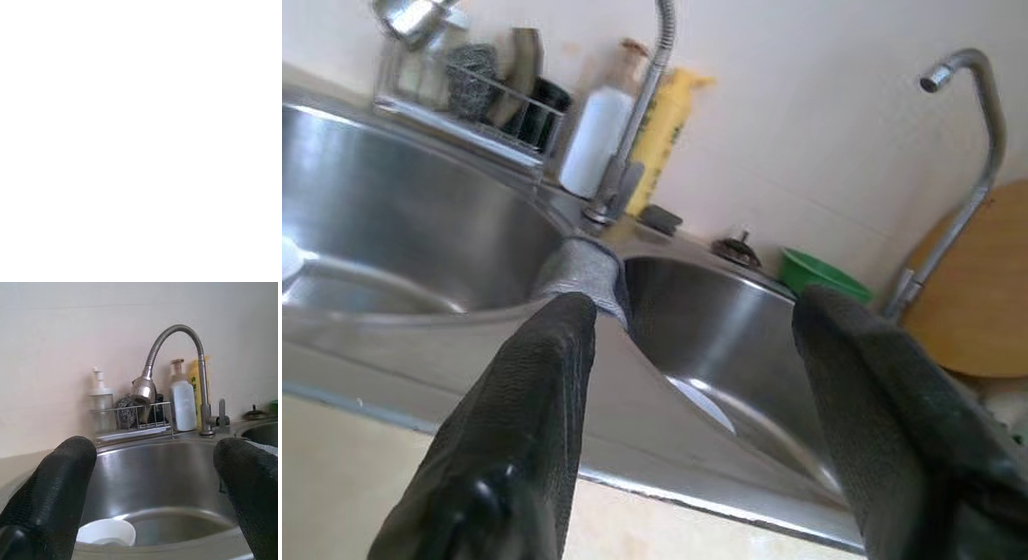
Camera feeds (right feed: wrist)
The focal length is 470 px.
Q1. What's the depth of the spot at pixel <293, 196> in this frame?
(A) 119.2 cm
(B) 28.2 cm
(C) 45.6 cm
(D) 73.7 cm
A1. C

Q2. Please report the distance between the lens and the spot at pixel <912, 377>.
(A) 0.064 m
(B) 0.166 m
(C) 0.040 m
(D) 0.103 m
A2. A

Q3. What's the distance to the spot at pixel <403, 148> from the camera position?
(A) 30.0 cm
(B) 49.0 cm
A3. B

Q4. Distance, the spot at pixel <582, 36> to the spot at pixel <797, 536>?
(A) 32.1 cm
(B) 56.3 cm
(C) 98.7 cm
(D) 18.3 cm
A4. B

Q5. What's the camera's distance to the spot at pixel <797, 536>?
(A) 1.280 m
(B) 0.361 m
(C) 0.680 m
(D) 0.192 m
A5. D

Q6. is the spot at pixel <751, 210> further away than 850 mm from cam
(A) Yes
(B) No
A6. B

